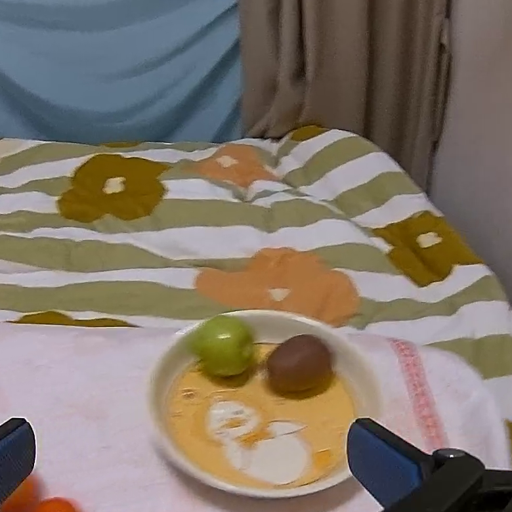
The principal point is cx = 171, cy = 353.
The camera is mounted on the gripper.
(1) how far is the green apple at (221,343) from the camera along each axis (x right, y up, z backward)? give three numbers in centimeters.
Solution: 3.0, -3.1, -41.3
